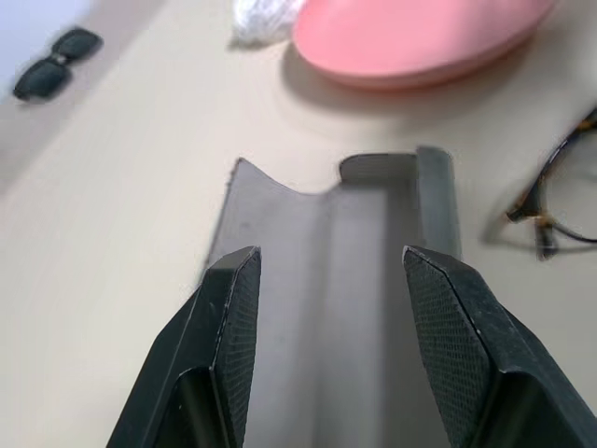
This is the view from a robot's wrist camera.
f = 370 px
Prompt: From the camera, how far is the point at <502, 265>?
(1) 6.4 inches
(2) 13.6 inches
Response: 1

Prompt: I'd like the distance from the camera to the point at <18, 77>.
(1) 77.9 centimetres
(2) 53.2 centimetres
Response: 2

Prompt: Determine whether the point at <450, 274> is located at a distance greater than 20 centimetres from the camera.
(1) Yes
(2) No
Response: 2

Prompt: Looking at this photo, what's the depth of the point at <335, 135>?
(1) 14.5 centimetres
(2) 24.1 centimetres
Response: 2

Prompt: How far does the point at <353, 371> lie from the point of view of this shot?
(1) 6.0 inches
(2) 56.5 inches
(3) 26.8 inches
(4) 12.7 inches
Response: 1

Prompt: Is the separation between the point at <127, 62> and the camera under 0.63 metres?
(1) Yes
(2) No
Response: 1

